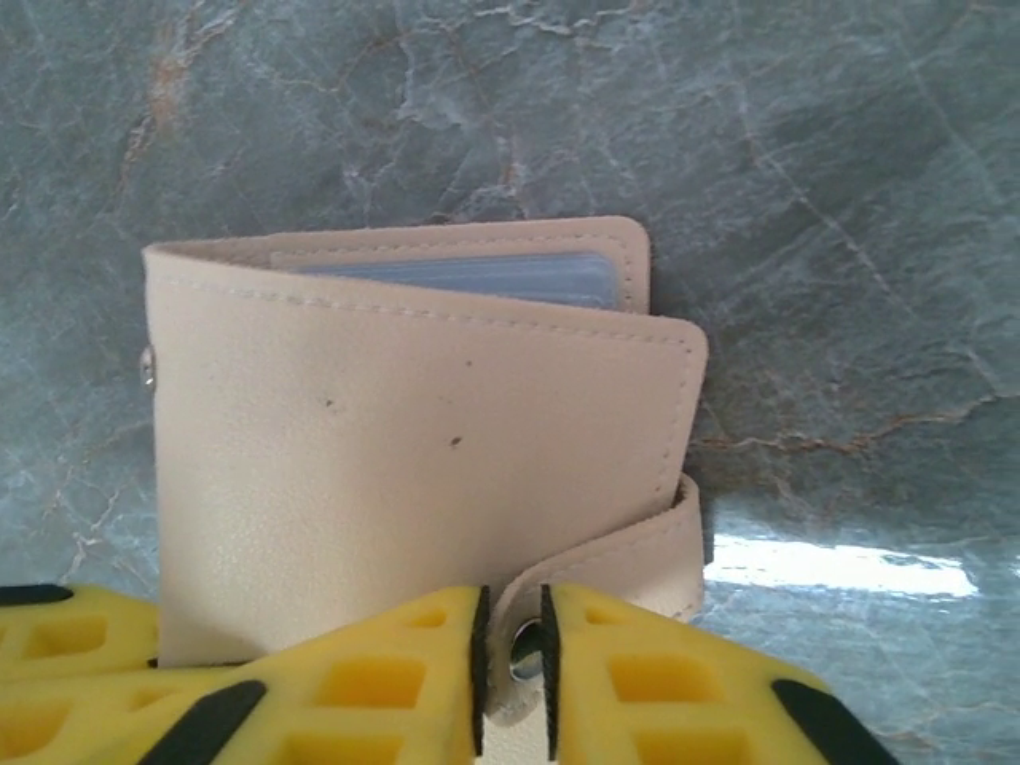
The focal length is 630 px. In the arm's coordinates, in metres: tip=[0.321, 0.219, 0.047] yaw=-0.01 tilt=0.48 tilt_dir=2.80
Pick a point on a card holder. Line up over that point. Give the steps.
Card holder: at (373, 445)
Going straight down, the gripper lands at: (518, 611)
Error right in the image ≈ -0.019 m
Error up in the image ≈ 0.026 m
Image right, in the arm's axes = (cos(yaw), sin(yaw)) = (cos(-0.01), sin(-0.01)) = (1.000, -0.010)
Image up, in the arm's axes = (-sin(yaw), cos(yaw)) = (0.010, 1.000)
Move = error right × image right + error up × image up = -0.019 × (1.000, -0.010) + 0.026 × (0.010, 1.000) = (-0.019, 0.026) m
New position = tip + move = (0.321, 0.219) + (-0.019, 0.026) = (0.302, 0.245) m
Length of the move = √((-0.019)² + 0.026²) = 0.032 m
Lined up to begin with (within 0.02 m)? 0.032 ≥ 0.02, so no
